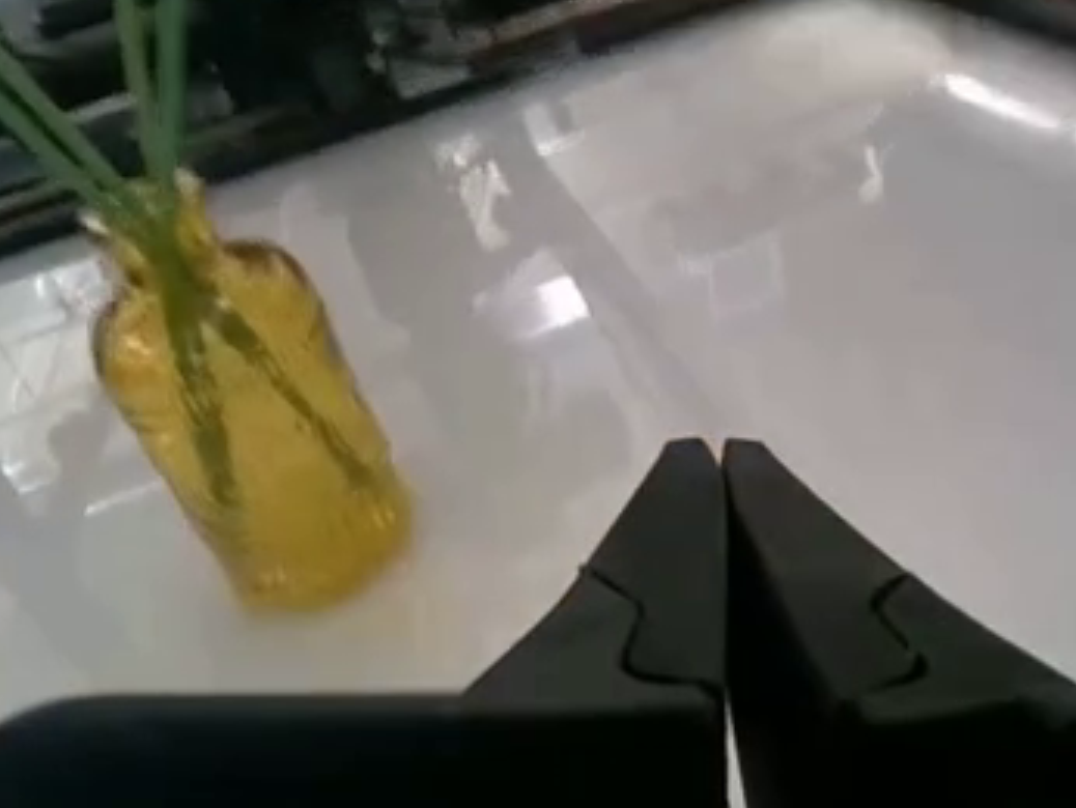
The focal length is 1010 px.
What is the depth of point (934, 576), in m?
0.246
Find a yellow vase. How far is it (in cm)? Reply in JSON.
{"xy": [287, 489], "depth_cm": 29.4}
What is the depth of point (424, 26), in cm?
73.9
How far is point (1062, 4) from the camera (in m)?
0.543
